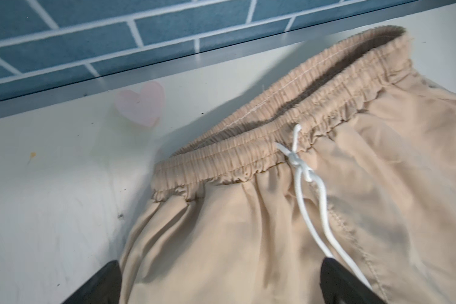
[request] If the robot shifts sideways to the camera's left, does it go away from or toward the white drawstring?
[A] away from
[B] toward
[reply] [A]
[request] Scanning the camera image from right to left, does the white drawstring show up earlier than the gripper?
[A] yes
[B] no
[reply] [A]
